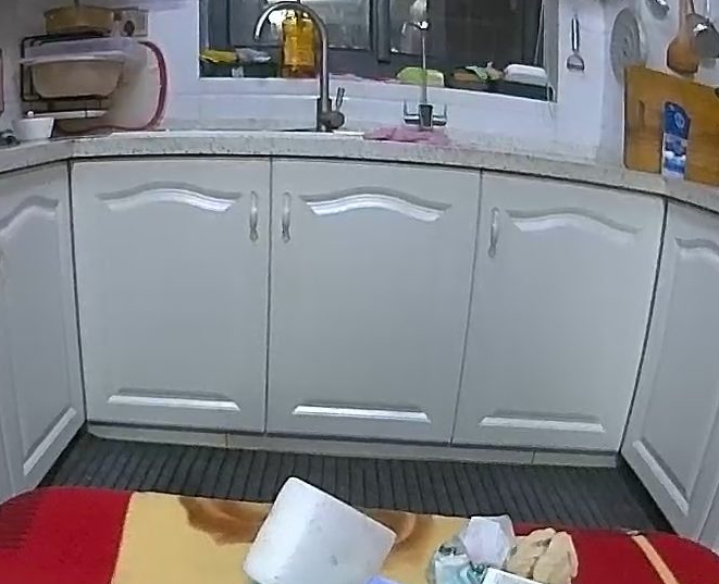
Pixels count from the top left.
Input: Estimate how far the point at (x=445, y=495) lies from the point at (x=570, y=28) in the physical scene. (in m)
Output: 1.4
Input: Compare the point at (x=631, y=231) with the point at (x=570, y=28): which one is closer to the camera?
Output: point at (x=631, y=231)
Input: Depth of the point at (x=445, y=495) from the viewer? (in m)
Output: 1.5
